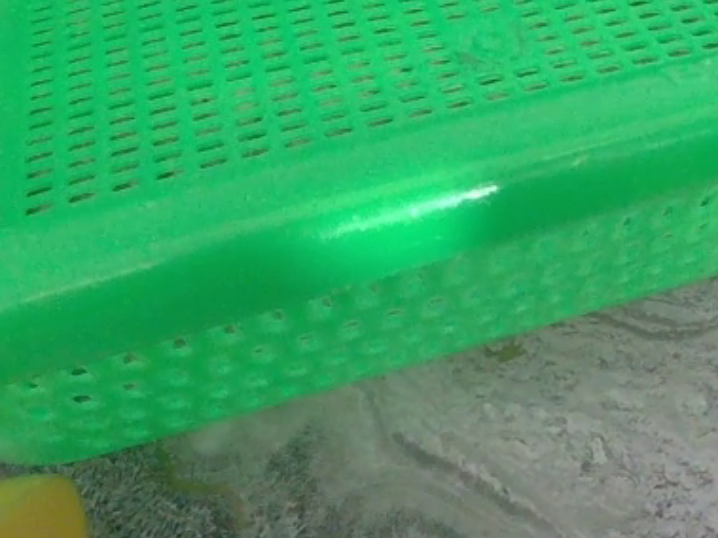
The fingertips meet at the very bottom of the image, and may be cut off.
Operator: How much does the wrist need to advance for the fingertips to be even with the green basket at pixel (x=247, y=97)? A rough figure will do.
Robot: The green basket at pixel (x=247, y=97): 0.14 m.
